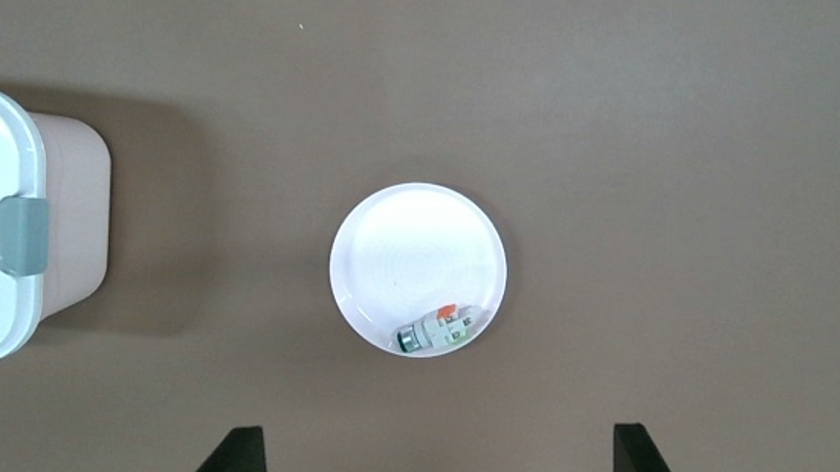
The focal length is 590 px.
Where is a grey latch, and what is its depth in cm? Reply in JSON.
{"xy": [22, 228], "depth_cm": 47.7}
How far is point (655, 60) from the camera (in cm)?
60.3
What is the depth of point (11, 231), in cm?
47.7
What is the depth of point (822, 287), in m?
0.62
